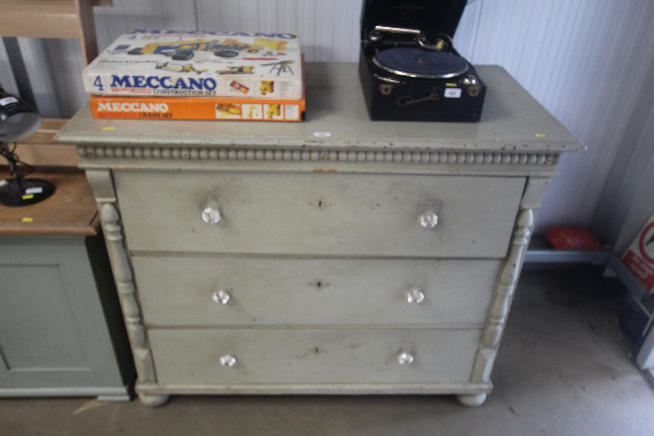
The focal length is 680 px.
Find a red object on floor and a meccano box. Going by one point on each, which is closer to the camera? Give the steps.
Red object on floor: at (573, 238), depth ≈ 222.8 cm
Meccano box: at (197, 65), depth ≈ 146.1 cm
Depths: 146.1 < 222.8
Closer: meccano box
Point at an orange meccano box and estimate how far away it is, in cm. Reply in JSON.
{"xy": [196, 109], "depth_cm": 144.1}
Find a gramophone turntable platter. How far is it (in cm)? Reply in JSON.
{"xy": [420, 63], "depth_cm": 152.5}
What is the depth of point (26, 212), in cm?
159.2
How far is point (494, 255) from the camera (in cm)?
158.1
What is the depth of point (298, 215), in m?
1.501
